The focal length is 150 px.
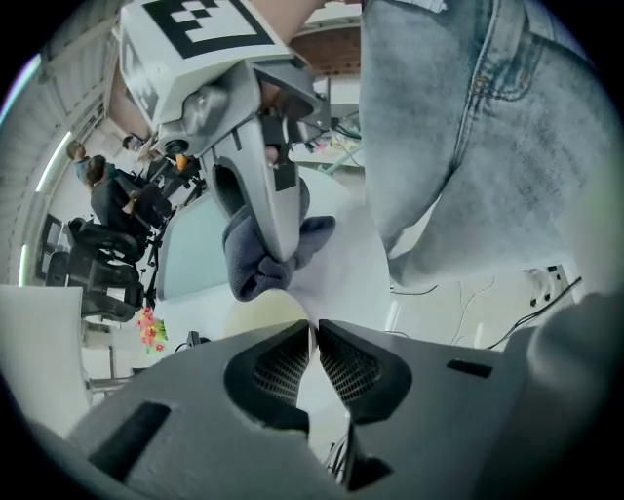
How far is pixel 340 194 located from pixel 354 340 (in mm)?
206

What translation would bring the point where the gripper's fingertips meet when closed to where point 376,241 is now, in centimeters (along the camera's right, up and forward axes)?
(8.0, 6.3, 8.0)

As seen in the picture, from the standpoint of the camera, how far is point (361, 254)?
19.0 centimetres

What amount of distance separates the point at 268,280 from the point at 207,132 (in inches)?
4.26

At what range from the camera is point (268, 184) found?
2.87 inches

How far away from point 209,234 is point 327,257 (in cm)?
25.8

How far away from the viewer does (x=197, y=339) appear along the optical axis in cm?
17.6

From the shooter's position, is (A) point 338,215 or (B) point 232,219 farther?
(A) point 338,215

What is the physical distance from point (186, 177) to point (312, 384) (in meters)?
1.684

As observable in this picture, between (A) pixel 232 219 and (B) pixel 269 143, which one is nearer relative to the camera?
(B) pixel 269 143

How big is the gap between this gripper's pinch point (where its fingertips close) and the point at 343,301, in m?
0.075

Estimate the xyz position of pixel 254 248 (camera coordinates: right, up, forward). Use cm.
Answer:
(-4.2, 0.0, 10.4)

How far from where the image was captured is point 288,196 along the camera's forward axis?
8.8cm

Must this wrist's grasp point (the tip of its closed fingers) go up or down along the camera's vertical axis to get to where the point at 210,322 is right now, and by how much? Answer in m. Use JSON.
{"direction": "down", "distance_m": 0.074}

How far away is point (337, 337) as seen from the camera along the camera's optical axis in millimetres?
86

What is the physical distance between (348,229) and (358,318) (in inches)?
4.67

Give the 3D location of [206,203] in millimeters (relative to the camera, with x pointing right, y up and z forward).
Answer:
(-268, 115, 320)

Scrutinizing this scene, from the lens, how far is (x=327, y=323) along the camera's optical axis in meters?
0.103

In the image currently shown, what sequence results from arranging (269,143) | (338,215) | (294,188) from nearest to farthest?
(269,143) < (294,188) < (338,215)

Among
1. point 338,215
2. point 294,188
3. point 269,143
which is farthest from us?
point 338,215

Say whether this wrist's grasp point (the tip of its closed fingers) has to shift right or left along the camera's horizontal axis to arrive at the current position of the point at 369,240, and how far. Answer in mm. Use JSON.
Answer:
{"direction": "right", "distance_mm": 70}

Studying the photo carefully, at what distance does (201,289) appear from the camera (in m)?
0.237

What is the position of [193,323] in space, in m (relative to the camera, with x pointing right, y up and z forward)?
(-0.224, -0.142, 0.217)

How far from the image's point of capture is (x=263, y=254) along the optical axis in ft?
0.353

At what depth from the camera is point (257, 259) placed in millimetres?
105

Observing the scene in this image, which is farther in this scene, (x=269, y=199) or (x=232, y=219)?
(x=232, y=219)

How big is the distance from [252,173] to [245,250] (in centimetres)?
5.4
